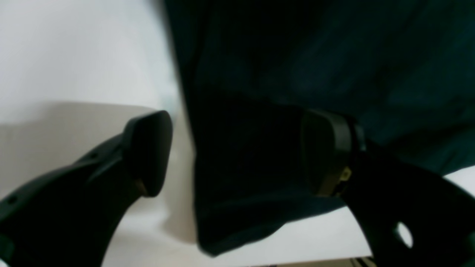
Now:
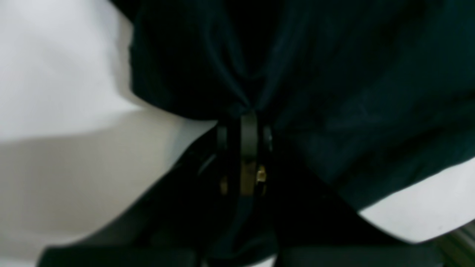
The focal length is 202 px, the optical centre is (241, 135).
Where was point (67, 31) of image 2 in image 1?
out of view
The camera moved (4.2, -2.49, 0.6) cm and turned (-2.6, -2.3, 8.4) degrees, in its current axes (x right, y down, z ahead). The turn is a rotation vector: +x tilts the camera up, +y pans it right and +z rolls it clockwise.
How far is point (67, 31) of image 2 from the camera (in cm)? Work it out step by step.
In image 1: out of view, so can't triangulate
Depth ≈ 9.3 cm
